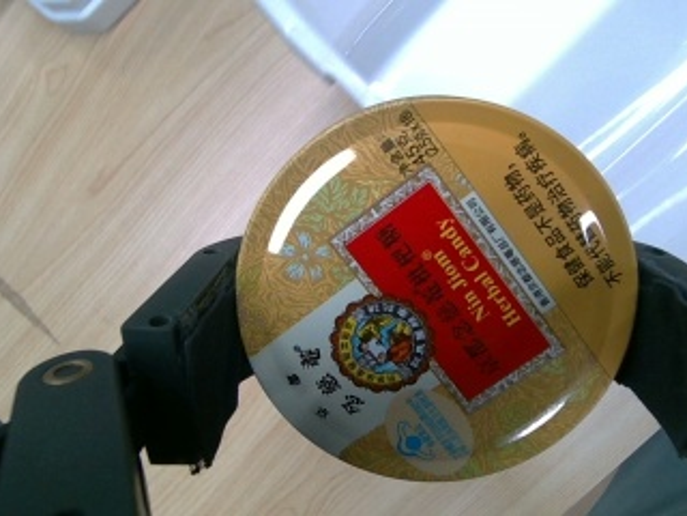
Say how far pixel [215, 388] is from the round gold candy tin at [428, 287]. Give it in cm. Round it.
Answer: The Euclidean distance from pixel [215, 388] to the round gold candy tin at [428, 287] measures 4 cm.
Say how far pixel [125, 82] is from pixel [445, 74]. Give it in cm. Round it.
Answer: The Euclidean distance from pixel [125, 82] to pixel [445, 74] measures 18 cm.
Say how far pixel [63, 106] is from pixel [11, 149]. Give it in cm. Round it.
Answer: The Euclidean distance from pixel [63, 106] to pixel [11, 149] measures 4 cm.
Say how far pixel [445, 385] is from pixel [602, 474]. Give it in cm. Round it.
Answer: The Euclidean distance from pixel [445, 385] to pixel [602, 474] measures 27 cm.
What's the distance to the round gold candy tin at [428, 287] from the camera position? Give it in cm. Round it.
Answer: The distance between the lens and the round gold candy tin at [428, 287] is 7 cm.
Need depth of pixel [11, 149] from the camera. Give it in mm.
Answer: From the viewpoint of this photo, pixel [11, 149] is 297 mm away.
